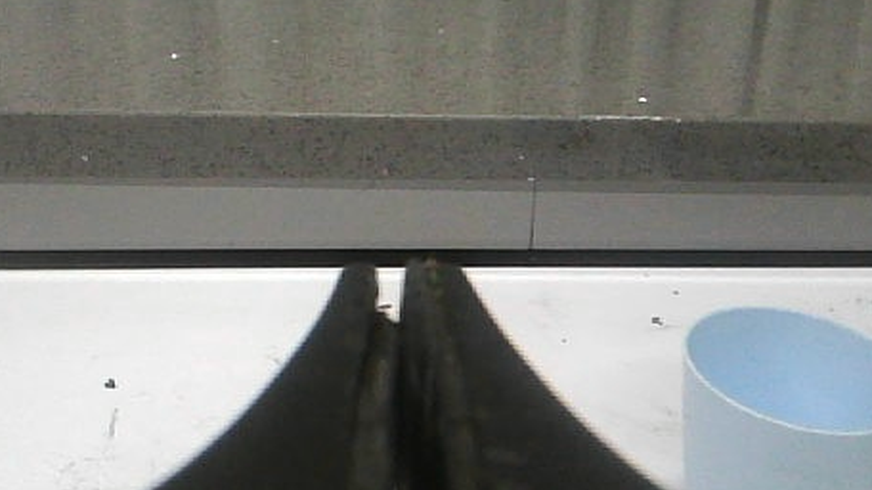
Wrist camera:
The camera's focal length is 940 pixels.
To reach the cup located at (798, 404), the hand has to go right.
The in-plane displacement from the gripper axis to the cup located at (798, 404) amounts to 15 centimeters to the right and 16 centimeters down.
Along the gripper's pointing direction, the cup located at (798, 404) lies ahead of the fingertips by 20 centimeters.
